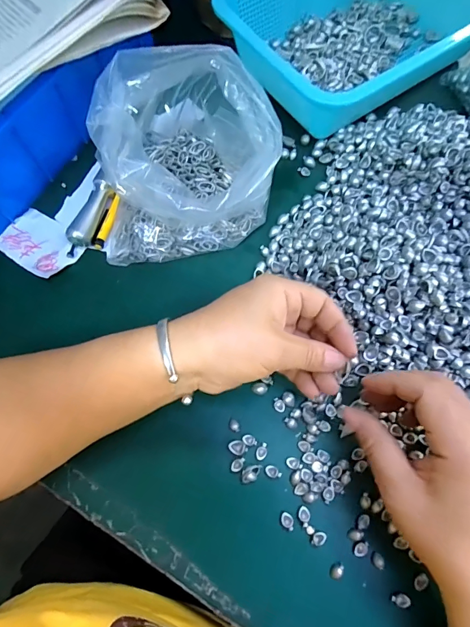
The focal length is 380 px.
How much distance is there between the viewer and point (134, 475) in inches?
11.07

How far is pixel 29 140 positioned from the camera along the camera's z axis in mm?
325

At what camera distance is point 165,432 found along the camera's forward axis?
11.33 inches

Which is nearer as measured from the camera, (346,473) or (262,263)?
(346,473)

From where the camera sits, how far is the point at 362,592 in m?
0.251

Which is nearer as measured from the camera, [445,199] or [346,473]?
[346,473]

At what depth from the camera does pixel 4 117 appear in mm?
291

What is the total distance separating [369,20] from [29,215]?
0.426 meters

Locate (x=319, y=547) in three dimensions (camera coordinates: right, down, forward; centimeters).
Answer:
(5.8, 16.0, 26.0)

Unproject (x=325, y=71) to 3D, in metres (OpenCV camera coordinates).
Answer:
(0.096, -0.257, 0.404)

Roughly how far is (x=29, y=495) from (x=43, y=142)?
0.368m

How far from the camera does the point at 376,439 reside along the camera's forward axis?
0.751ft

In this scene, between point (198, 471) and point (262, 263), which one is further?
point (262, 263)

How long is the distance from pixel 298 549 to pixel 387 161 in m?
0.326

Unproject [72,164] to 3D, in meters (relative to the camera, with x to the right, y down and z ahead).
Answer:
(-0.163, -0.150, 0.381)

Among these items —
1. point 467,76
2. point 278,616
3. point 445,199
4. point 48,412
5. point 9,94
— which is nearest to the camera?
point 48,412

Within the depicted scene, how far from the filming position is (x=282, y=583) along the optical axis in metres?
0.253

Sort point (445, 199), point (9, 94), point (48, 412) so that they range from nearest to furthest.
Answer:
point (48, 412) < point (9, 94) < point (445, 199)

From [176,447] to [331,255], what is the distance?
193 mm

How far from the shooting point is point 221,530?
26.7 centimetres

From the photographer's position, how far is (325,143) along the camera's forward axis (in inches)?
14.93

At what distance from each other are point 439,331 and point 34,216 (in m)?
0.367

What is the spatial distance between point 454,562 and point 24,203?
1.366 feet
